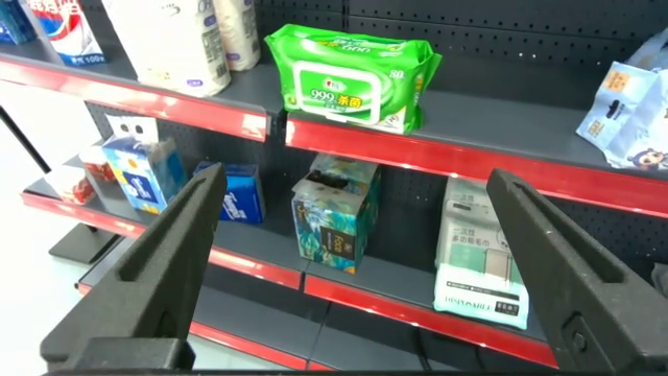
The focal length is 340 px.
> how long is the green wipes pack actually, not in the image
~200 mm
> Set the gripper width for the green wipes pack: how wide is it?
~117 mm
